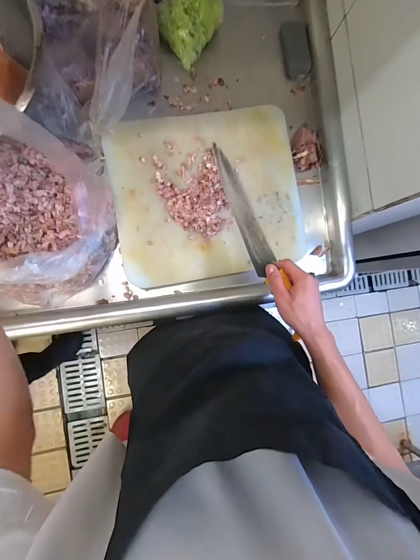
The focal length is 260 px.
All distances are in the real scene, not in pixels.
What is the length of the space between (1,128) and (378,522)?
0.582 m

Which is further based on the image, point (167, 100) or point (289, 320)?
point (167, 100)

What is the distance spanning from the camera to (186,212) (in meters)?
0.535

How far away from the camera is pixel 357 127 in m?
0.540

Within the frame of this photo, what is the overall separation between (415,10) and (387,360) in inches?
59.26

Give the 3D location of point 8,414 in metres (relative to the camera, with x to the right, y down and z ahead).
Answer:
(-0.207, 0.139, 0.268)

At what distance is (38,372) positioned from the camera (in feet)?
4.071

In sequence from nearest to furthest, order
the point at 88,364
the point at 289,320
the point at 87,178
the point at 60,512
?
the point at 60,512 → the point at 289,320 → the point at 87,178 → the point at 88,364

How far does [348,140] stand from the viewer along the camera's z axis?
0.570 m

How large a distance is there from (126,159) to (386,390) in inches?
66.73

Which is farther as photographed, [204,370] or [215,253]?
[215,253]

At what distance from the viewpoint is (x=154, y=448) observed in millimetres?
215

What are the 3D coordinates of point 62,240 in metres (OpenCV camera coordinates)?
(-0.265, -0.071, 0.467)

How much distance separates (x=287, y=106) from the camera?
0.604 meters

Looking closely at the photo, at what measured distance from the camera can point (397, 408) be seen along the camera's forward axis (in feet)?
4.689

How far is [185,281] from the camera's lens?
0.537 m

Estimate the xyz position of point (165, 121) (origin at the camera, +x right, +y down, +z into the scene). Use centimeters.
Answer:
(-9.4, -33.3, 54.7)

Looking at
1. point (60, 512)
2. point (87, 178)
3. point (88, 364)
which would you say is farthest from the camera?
point (88, 364)

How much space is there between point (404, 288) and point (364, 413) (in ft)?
4.572

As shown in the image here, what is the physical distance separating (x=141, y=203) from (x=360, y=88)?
1.629ft

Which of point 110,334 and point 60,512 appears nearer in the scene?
point 60,512

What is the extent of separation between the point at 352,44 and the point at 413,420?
1.749 m

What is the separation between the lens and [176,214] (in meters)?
0.541
